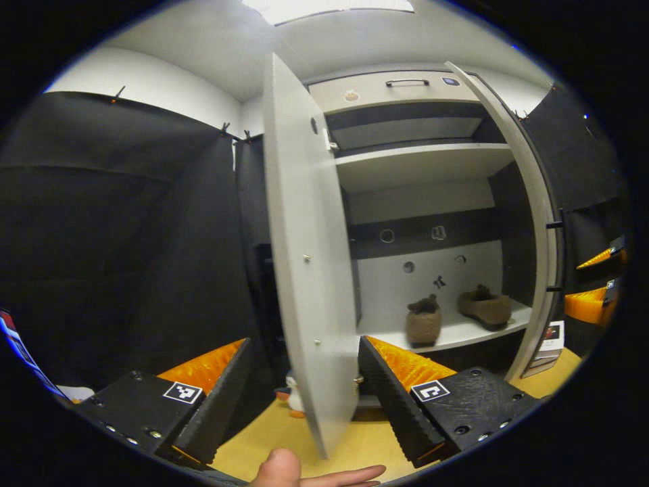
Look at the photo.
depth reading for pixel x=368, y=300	714 millimetres
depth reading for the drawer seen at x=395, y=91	407 millimetres
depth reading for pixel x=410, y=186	643 millimetres
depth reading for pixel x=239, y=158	923 millimetres
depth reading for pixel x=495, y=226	555 millimetres
